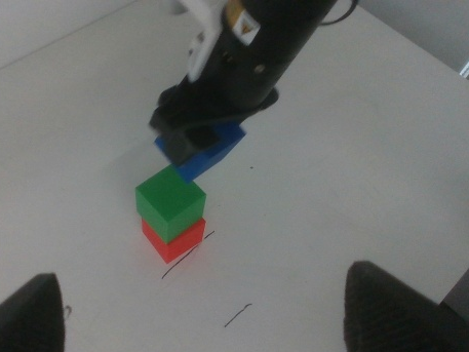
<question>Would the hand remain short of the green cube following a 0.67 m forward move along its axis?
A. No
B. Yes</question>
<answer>A</answer>
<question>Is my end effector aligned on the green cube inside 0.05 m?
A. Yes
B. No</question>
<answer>B</answer>
